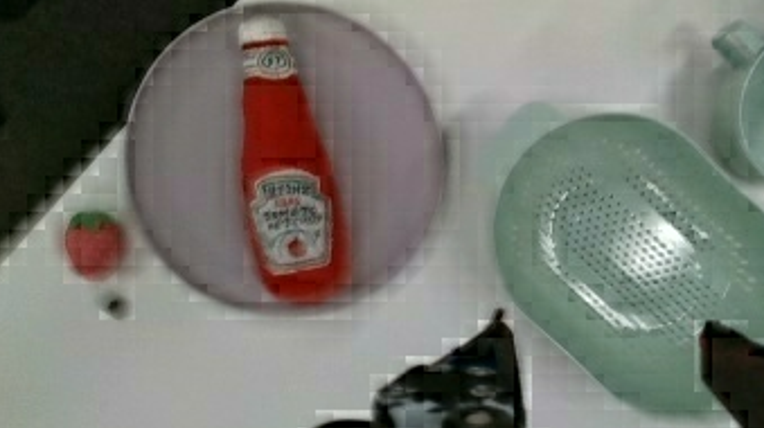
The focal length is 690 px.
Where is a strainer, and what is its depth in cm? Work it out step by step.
Location: (650, 257)
Endpoints: (568, 351), (729, 181)
Size in the image = sqrt((729 - 568)^2 + (351 - 181)^2) = 234 px
Actual size: about 17.7 cm
Depth = focal length * actual size / size in the image = 690 * 17.7 / 234 = 52.2 cm
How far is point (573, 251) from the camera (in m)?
0.546
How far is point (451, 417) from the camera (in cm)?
11.0
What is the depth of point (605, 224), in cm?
54.6
